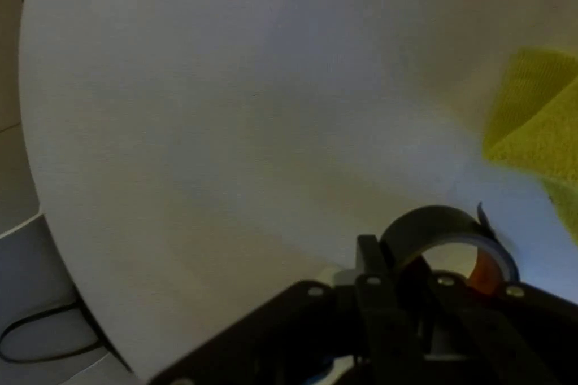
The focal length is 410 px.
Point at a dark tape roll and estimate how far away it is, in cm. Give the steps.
Pixel: (433, 226)
Opposite edges: (381, 238), (500, 243)
Size in the image = sqrt((500 - 381)**2 + (243 - 238)**2) = 119 px
True size ~ 4.3 cm
Depth = focal length * true size / size in the image = 410 * 4.3 / 119 = 14.8 cm
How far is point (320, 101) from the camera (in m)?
0.324
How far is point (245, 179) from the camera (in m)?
0.417
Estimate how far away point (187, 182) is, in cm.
46.7
